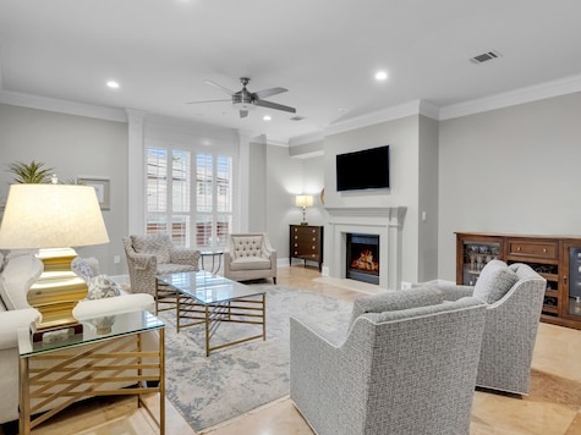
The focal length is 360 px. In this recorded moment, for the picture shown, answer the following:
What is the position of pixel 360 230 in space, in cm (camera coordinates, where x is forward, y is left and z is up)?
(585, -114, -22)

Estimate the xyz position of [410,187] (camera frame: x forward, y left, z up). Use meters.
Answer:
(5.20, -1.74, 0.43)

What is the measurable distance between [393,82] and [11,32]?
3.90 meters

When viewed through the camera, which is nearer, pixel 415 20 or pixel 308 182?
pixel 415 20

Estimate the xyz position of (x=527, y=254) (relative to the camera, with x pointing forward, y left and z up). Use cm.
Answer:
(399, -265, -42)

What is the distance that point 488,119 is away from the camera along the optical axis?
4.89m

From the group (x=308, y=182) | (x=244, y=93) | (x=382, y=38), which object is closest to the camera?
(x=382, y=38)

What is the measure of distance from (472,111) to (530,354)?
3821 millimetres

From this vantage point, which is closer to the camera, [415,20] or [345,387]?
[345,387]

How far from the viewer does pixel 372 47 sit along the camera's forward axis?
3.48 metres

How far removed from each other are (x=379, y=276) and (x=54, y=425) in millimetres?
4526

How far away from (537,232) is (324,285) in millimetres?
2964

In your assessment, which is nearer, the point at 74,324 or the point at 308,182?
the point at 74,324

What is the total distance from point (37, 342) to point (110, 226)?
4409mm

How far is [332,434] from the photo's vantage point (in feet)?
5.40

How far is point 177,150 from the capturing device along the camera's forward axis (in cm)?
639

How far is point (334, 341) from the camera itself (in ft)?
5.71

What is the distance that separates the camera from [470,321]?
60.4 inches

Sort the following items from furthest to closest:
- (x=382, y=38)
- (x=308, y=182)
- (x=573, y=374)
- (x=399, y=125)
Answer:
(x=308, y=182), (x=399, y=125), (x=382, y=38), (x=573, y=374)

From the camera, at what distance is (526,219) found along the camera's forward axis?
451cm

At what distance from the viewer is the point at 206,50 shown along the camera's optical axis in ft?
11.7

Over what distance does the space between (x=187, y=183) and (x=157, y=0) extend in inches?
156

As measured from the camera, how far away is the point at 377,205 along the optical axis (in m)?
5.64
